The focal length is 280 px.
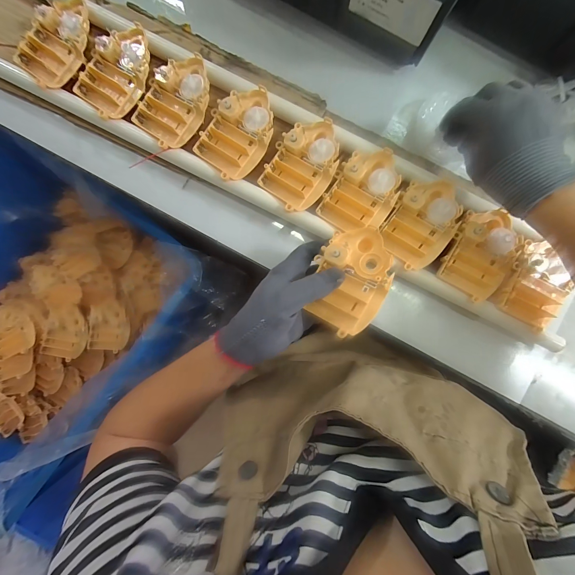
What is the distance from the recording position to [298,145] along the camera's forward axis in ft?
1.009

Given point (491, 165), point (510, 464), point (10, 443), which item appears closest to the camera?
point (510, 464)

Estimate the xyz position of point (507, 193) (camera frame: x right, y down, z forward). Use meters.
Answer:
(0.206, -0.088, 0.258)

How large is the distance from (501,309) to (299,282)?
241mm

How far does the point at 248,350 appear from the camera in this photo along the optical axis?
23.9cm

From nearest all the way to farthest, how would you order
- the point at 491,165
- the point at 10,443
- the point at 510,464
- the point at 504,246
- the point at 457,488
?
the point at 457,488 < the point at 510,464 < the point at 491,165 < the point at 504,246 < the point at 10,443

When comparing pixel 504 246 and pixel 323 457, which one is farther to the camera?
pixel 504 246

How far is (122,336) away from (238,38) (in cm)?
54.2

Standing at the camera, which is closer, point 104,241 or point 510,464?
point 510,464

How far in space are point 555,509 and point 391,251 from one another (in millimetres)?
235

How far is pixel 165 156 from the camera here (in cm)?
32.2

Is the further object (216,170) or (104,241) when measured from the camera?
(104,241)

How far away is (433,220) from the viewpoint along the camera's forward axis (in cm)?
30.7

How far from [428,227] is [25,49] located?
20.11 inches

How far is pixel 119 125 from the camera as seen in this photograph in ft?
1.048

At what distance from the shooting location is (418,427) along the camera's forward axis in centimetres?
21.5

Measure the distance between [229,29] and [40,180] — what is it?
47.0cm

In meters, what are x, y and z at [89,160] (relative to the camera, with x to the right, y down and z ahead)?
(-0.241, -0.155, 0.336)

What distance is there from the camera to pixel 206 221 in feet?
1.124

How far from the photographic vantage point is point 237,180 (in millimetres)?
315

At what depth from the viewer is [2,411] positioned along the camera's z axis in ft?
1.685

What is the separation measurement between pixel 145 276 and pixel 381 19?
0.542 metres

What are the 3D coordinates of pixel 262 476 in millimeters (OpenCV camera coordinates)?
(-18, 139, 203)
